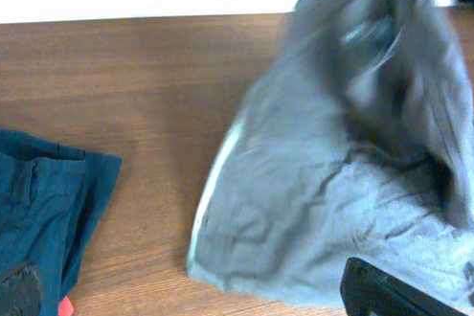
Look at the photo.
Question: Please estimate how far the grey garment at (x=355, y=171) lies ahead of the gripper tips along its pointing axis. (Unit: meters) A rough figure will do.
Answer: approximately 0.33m

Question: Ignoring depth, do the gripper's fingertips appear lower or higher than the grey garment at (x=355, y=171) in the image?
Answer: lower

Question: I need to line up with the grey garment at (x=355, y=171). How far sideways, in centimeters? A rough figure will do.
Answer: right: 23cm

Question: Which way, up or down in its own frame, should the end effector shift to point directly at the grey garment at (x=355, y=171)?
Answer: down

